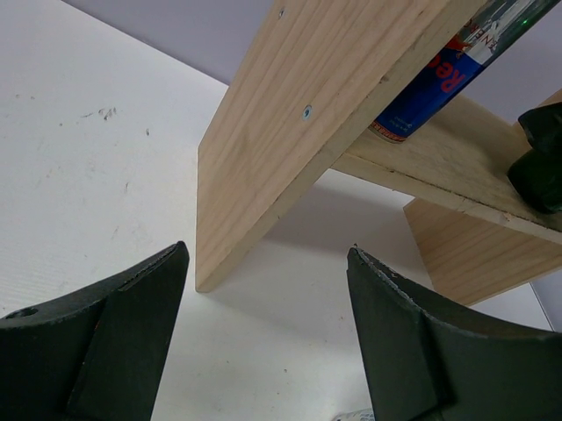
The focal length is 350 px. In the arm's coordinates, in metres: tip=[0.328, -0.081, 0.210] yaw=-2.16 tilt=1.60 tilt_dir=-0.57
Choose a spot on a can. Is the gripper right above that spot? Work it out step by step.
Can: at (500, 21)
Going straight down, the gripper lands at: (149, 370)
Offset right in the image ~ 0.068 m
Offset up in the image ~ 0.100 m
Image right, in the arm's axes = (cos(yaw), sin(yaw)) = (cos(-2.16), sin(-2.16)) = (-0.556, -0.831)
Image up, in the arm's axes = (-sin(yaw), cos(yaw)) = (0.831, -0.556)
Move = offset right * image right + offset up * image up = 0.068 * (-0.556, -0.831) + 0.100 * (0.831, -0.556) = (0.045, -0.112) m
New position = tip + move = (0.328, -0.081) + (0.045, -0.112) = (0.373, -0.193) m
Distance to move = sqrt(0.045**2 + (-0.112)**2) = 0.121 m
Lined up (within 0.02 m)? 0.121 >= 0.02, so no
